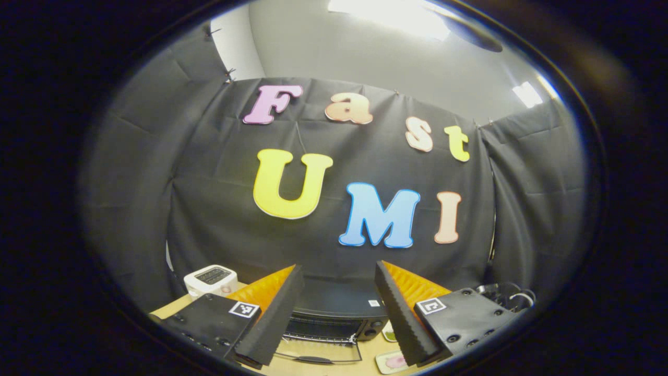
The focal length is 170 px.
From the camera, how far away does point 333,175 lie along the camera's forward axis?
2.501 feet

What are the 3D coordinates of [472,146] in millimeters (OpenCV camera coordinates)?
(967, -358, 823)

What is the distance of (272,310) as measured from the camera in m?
0.07

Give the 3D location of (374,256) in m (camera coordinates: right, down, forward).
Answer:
(0.188, 0.335, 0.697)

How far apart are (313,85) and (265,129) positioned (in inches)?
16.98

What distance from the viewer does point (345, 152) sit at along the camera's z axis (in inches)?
30.63

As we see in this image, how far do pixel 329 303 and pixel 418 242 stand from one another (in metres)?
0.55

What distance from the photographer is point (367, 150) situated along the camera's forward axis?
78.4cm

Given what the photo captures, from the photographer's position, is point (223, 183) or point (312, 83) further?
point (312, 83)

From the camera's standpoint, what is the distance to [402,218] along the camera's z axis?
0.74 m

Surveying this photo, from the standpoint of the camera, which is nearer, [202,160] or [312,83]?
[202,160]

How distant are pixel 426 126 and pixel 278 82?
97.3cm

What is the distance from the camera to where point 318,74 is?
1.83m

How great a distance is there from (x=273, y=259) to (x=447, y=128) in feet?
4.30

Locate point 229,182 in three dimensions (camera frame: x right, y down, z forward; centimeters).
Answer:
(-50.3, -5.0, 69.4)

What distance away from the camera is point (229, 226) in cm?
65.8

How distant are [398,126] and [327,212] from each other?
0.65 meters

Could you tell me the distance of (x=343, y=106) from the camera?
2.618 ft

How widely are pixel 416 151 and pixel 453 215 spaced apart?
460mm

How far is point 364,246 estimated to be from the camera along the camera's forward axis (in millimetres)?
705
